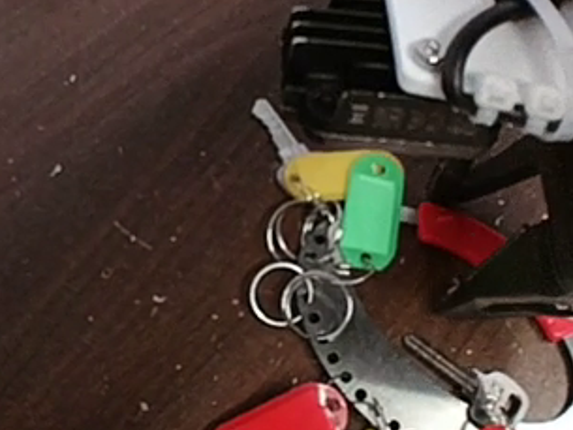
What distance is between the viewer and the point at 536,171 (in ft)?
0.739

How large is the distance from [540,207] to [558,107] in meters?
0.150

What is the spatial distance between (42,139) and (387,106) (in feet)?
0.551

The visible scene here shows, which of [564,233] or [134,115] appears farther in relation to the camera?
[134,115]

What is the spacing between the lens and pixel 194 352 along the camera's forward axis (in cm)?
21.6

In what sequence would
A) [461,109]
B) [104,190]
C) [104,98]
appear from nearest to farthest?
1. [461,109]
2. [104,190]
3. [104,98]

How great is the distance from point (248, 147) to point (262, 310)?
0.228 feet

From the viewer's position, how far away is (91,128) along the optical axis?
254 mm

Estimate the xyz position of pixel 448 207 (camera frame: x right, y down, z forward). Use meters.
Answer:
(0.065, -0.003, 0.250)

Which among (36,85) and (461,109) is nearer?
(461,109)

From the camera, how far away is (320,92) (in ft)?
0.456

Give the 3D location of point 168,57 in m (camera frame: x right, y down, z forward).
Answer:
(-0.052, -0.071, 0.275)

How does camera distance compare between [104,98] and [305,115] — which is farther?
[104,98]

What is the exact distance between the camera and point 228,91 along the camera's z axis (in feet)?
0.885

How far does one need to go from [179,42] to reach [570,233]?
193 mm

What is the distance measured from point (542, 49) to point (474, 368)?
135 mm

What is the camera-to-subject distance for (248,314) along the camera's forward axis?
226 mm

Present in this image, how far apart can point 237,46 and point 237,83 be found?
0.88 inches

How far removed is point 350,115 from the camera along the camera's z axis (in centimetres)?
13.8

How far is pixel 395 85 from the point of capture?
0.133m

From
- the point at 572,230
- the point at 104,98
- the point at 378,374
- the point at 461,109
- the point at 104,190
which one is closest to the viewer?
the point at 461,109

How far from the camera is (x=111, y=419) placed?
20.2 cm

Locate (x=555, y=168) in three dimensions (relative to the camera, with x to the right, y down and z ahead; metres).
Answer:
(0.075, -0.013, 0.165)
